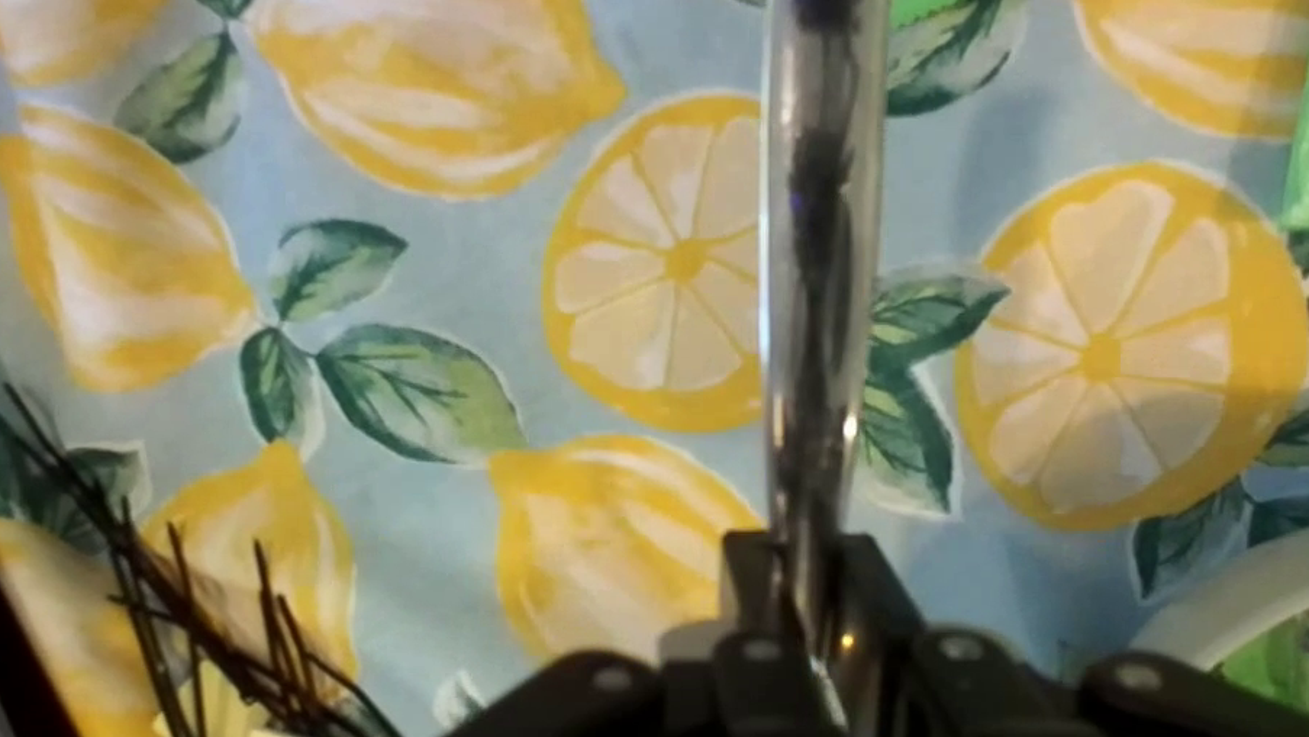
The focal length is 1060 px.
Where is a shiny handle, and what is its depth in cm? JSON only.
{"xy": [825, 55], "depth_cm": 14.3}
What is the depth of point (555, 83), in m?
0.245
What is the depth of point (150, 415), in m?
0.287
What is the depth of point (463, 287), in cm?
26.2
